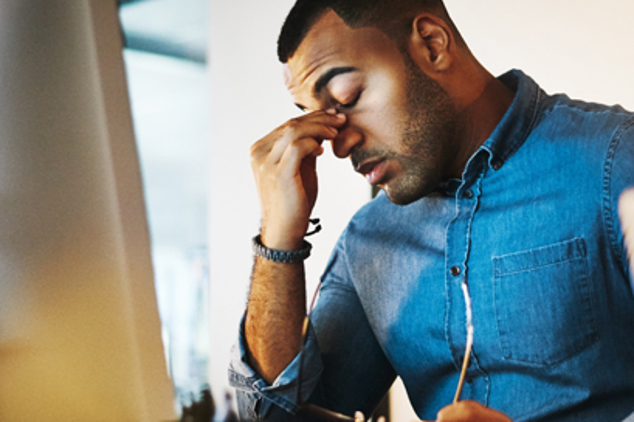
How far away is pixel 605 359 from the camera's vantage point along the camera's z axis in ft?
4.23

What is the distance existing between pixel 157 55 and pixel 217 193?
326 centimetres

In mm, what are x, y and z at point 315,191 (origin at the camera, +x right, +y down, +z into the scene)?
(-2, -34, 1610)

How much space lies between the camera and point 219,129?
3408 millimetres

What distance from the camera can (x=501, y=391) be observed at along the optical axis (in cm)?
135

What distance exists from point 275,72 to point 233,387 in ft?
6.26

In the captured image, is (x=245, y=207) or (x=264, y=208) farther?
(x=245, y=207)

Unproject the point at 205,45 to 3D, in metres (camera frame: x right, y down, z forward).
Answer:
(-0.74, -1.11, 6.29)

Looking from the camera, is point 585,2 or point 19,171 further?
point 585,2

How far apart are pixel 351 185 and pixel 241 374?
1.64m

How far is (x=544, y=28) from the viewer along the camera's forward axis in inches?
102

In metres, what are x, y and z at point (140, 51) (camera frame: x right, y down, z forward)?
(-1.18, -1.06, 6.33)

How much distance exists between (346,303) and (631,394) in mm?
525

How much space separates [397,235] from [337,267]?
15 centimetres

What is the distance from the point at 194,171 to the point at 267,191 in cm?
687

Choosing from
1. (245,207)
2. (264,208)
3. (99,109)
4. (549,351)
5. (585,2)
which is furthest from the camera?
(245,207)

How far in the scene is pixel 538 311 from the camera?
4.32ft

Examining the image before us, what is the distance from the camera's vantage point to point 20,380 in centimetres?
74

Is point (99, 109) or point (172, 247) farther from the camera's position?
point (172, 247)

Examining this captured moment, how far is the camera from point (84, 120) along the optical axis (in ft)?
2.17

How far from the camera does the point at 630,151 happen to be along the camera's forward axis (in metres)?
1.32

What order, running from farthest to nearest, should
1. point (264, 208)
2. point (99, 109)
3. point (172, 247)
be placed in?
point (172, 247)
point (264, 208)
point (99, 109)

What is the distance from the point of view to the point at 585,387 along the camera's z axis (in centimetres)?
128
